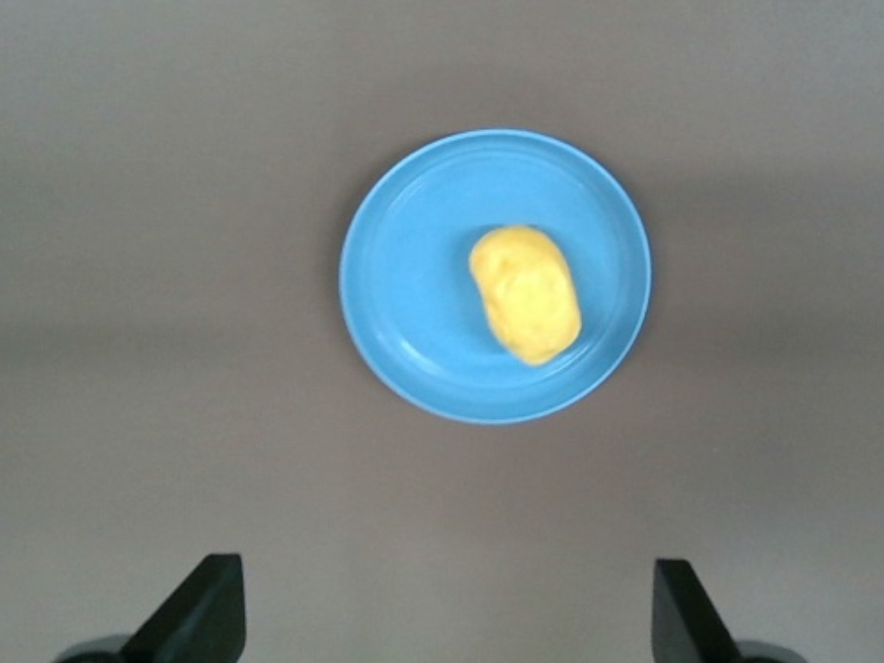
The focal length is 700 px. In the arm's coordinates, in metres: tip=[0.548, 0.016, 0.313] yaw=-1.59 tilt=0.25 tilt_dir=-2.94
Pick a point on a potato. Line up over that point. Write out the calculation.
Potato: pixel (519, 267)
Where the gripper would land: (453, 247)
Gap right in the picture: about 0.039 m
Gap up in the picture: about -0.003 m
Picture right, in the arm's axes = (cos(yaw), sin(yaw)) = (cos(-1.59), sin(-1.59)) = (-0.019, -1.000)
Picture up, in the arm's axes = (-sin(yaw), cos(yaw)) = (1.000, -0.019)
Move = gap right * picture right + gap up * picture up = 0.039 * (-0.019, -1.000) + (-0.003) * (1.000, -0.019) = (-0.004, -0.039) m
Target = tip + move = (0.548, 0.016) + (-0.004, -0.039) = (0.544, -0.023) m
Length of the move = sqrt((-0.004)^2 + (-0.039)^2) = 0.039 m
Lined up before the move (within 0.02 m)? 0.039 >= 0.02, so no
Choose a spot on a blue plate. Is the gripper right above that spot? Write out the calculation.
Blue plate: pixel (411, 299)
Where the gripper would land: (453, 247)
Gap right in the picture: about -0.029 m
Gap up in the picture: about -0.035 m
Picture right, in the arm's axes = (cos(yaw), sin(yaw)) = (cos(-1.59), sin(-1.59)) = (-0.019, -1.000)
Picture up, in the arm's axes = (-sin(yaw), cos(yaw)) = (1.000, -0.019)
Move = gap right * picture right + gap up * picture up = -0.029 * (-0.019, -1.000) + (-0.035) * (1.000, -0.019) = (-0.034, 0.030) m
Target = tip + move = (0.548, 0.016) + (-0.034, 0.030) = (0.514, 0.046) m
Length of the move = sqrt((-0.034)^2 + 0.030^2) = 0.045 m
Lined up (within 0.02 m)? 0.045 >= 0.02, so no
